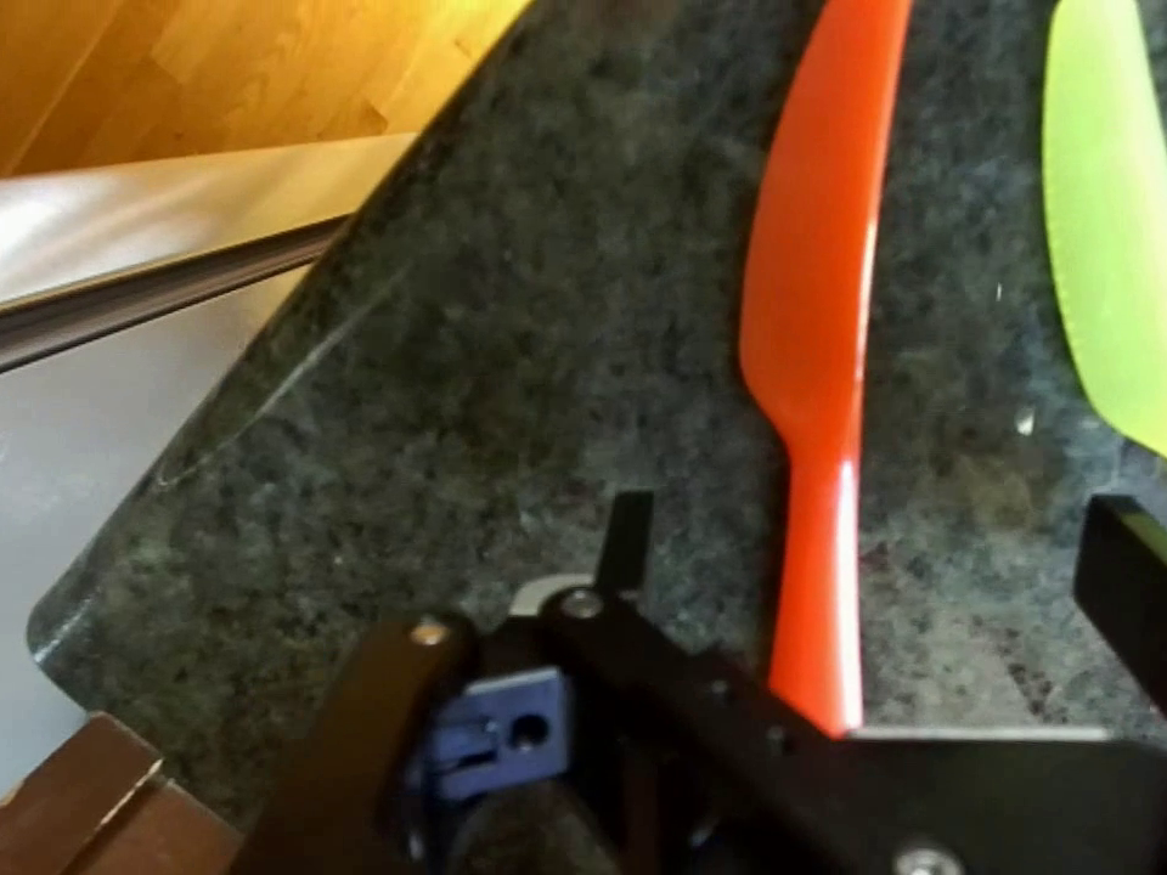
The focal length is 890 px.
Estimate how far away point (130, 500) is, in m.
0.196
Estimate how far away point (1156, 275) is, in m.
0.151
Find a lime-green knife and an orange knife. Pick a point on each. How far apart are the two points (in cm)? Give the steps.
Lime-green knife: pixel (1160, 387), depth ~ 15.7 cm
Orange knife: pixel (819, 192), depth ~ 15.0 cm
Gap across the image ~ 6.9 cm
Depth gap = 15.7 - 15.0 = 0.7 cm
Straight-line distance = sqrt(gap across the image**2 + depth gap**2) = sqrt(6.9**2 + 0.7**2) = 6.9 cm
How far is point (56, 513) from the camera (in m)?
0.300
